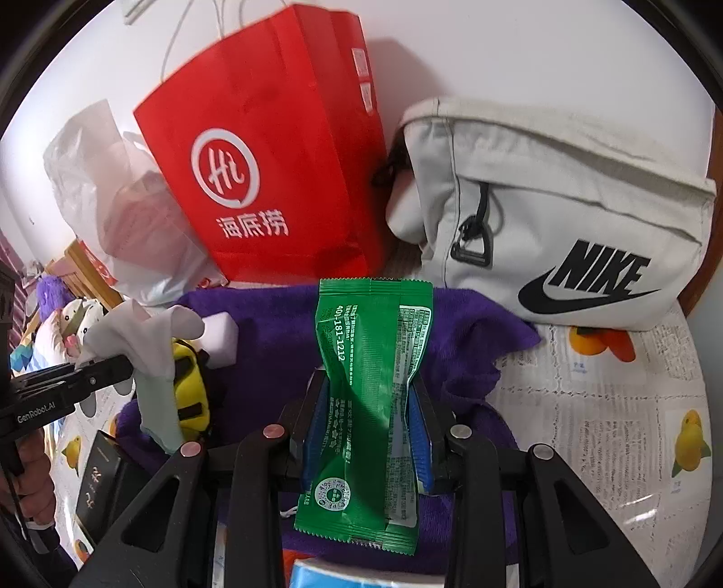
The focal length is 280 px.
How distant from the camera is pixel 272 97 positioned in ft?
0.491

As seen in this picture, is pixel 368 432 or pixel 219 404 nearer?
pixel 368 432

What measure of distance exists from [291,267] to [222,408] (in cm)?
16.0

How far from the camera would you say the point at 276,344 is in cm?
26.0

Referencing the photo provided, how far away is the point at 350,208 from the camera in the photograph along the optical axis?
0.715 ft

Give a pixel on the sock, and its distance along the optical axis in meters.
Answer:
[149,353], 0.138 meters

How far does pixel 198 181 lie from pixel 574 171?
1.084 feet

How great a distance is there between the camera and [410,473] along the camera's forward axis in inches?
3.69

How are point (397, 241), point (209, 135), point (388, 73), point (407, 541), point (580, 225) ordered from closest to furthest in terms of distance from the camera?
point (407, 541), point (580, 225), point (209, 135), point (388, 73), point (397, 241)

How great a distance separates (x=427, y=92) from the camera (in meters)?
0.220

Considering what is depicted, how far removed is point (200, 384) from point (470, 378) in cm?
22.1

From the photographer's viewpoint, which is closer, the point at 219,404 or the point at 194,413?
the point at 194,413

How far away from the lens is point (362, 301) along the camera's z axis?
0.122 metres

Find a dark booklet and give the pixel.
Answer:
(97, 480)

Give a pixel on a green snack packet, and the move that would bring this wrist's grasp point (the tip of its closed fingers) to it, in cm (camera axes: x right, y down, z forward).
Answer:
(371,376), offset (0.0, -0.9, -2.0)

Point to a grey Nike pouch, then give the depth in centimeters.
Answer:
(565, 213), 14.8 centimeters

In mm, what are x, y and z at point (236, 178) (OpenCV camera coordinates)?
(-119, -117, 212)

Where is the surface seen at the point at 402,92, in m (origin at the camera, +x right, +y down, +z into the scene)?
(0.037, -0.225, 0.226)

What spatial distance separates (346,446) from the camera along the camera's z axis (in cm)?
10.1

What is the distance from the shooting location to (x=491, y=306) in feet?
0.657

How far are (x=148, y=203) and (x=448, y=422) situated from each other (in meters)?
0.406
